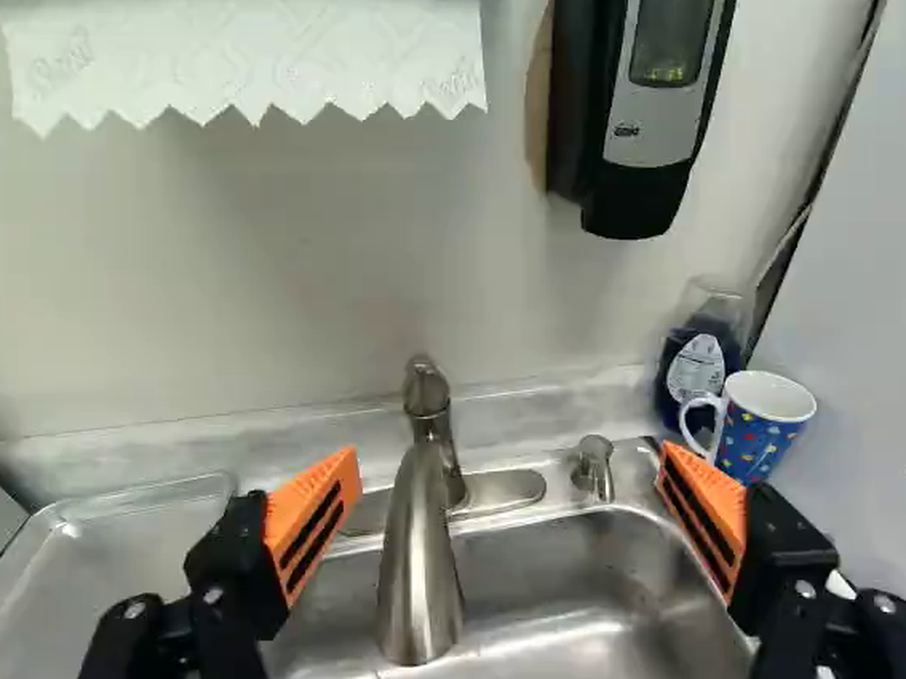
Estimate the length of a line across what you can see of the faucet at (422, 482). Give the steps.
Physical size ~ 23.8 cm
Opposite edges: (418, 664), (426, 357)
Size in the image = sqrt((426 - 418)**2 + (664 - 357)**2) = 307 px
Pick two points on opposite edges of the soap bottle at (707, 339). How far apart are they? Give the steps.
Physical size ~ 20.3 cm
Opposite edges: (672, 431), (727, 290)
Size in the image = sqrt((727 - 672)**2 + (431 - 290)**2) = 151 px
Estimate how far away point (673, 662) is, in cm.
45.1
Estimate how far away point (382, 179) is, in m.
0.357
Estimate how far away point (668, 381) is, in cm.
50.0
